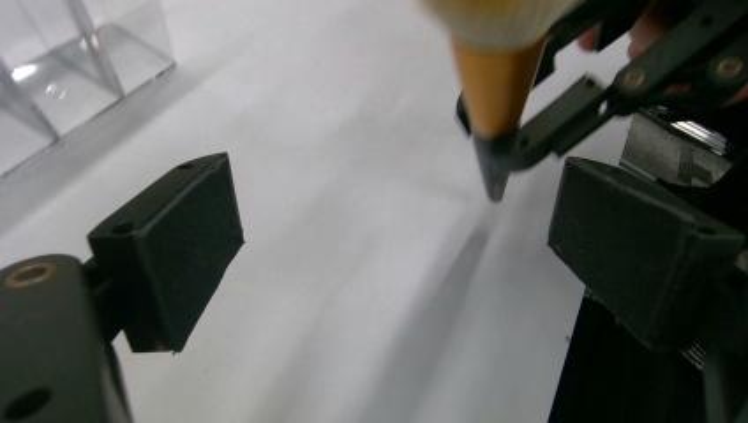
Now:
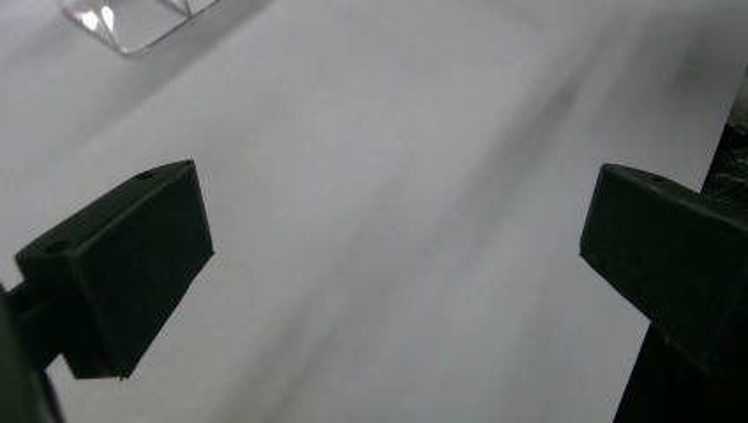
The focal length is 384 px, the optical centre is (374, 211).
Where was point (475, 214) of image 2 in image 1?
[364, 351]
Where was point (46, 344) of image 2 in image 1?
on the gripper
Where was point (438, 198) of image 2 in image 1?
[325, 336]
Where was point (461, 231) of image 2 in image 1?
[348, 374]
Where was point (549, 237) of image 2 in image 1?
[439, 368]
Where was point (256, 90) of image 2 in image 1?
hidden
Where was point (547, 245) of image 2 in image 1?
[437, 379]
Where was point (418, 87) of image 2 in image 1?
[310, 209]
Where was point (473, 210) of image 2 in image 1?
[362, 347]
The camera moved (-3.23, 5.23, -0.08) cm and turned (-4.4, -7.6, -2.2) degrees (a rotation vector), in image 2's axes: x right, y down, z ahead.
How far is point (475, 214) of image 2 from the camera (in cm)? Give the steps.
In image 1: (364, 351)
Lens distortion: small
With the camera's turn undone = (364, 351) rotated by (4.4, 7.6, 2.2) degrees = (410, 319)
Disparity in y = 319 - 214 = 105 px
Pixels from centre = 319 - 211 = 108 px
Depth = (focal length * move down - pixels from centre * move ahead) / disparity = (384 * 5.23 - 108 * (-0.08)) / 105 = (2008.32 - (-8.64)) / 105 = 2016.96 / 105 = 19.2 cm
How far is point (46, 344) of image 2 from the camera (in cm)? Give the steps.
In image 1: it moves with the camera, so can't triangulate
Depth: about 5.6 cm
